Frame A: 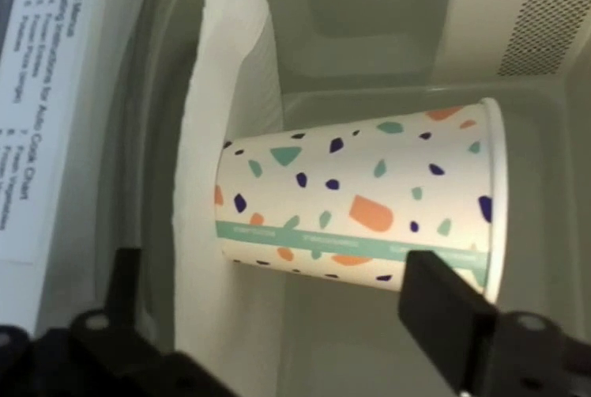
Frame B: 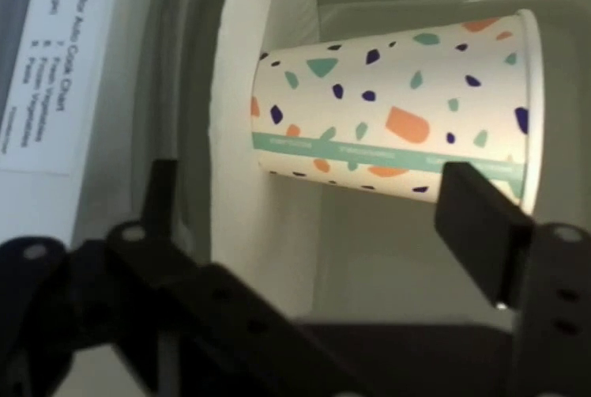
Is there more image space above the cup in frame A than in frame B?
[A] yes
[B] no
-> [A]
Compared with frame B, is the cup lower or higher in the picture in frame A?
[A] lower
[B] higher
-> [A]
